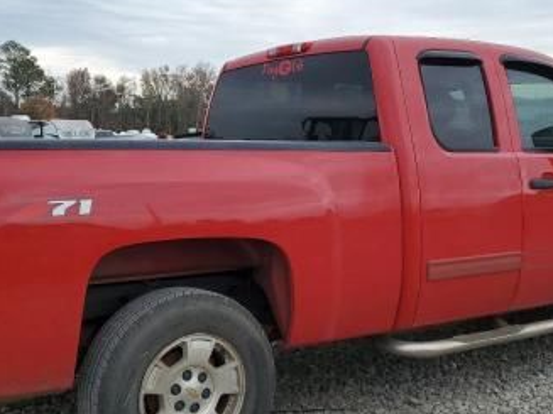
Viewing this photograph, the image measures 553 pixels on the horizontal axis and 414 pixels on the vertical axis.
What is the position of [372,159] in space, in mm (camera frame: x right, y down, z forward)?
(447, -217, 3949)

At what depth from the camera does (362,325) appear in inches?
157

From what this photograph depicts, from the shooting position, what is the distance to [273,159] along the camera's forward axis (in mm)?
3647

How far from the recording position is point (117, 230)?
3219 mm

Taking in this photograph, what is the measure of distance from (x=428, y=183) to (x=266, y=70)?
140 cm

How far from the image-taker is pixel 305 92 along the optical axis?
183 inches

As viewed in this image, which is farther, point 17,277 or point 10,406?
point 10,406

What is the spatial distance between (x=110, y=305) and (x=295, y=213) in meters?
0.90

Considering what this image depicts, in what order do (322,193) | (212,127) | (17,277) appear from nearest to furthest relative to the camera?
(17,277)
(322,193)
(212,127)

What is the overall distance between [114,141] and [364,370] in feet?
8.20

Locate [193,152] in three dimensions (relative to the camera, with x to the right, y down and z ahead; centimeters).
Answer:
(-33, -21, 344)

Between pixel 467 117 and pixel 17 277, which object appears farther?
pixel 467 117

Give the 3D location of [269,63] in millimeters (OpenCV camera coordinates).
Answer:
(-38, -829, 5008)

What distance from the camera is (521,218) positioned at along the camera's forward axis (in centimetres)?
450

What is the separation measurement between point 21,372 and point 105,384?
1.03 feet

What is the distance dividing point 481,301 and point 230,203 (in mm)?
1652

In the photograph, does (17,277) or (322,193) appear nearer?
(17,277)

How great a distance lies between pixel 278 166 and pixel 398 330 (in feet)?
3.77

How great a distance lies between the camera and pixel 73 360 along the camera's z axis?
10.7 ft

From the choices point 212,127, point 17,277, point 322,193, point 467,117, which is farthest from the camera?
point 212,127

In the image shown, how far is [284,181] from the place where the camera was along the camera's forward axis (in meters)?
3.66

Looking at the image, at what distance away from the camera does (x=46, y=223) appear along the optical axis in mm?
3070

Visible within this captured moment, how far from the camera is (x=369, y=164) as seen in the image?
393cm
